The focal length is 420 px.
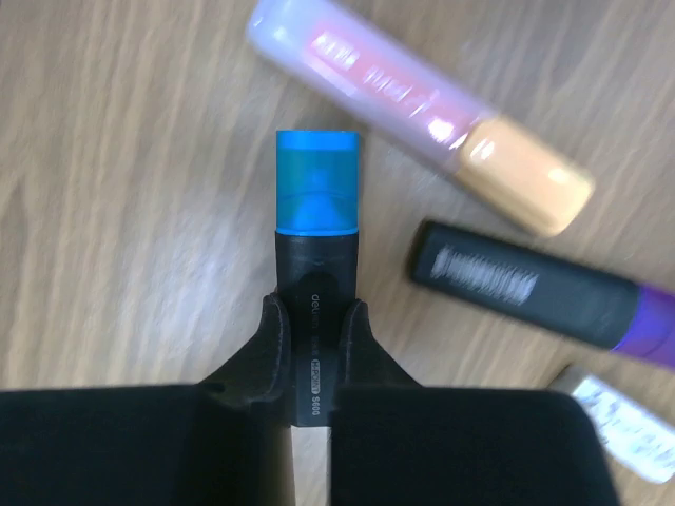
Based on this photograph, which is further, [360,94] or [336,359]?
[360,94]

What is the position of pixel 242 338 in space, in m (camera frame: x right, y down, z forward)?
(-0.037, 0.032, 0.158)

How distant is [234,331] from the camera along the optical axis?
0.157 metres

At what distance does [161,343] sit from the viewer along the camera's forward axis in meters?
0.159

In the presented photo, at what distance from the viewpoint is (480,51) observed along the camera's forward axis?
5.15 inches

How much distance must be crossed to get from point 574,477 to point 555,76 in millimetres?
137

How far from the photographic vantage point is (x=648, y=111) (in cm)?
13.4

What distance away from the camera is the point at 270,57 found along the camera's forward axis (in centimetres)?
12.7

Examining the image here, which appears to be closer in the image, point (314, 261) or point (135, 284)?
point (314, 261)

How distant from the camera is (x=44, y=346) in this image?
0.161m

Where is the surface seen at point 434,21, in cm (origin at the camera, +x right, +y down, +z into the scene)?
(2.9, -7.4, 12.9)

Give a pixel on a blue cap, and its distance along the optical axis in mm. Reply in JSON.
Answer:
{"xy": [317, 212], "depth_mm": 124}

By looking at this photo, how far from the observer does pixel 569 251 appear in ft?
0.477

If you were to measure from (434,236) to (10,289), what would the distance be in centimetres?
15.9

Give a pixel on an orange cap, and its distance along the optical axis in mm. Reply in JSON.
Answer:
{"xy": [526, 176], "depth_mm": 122}

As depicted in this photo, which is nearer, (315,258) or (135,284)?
(315,258)

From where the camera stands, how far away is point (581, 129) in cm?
13.6

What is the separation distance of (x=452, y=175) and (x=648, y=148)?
6.8 centimetres

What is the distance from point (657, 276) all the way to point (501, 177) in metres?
0.076

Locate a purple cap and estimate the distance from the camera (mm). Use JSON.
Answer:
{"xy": [648, 325], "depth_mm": 134}
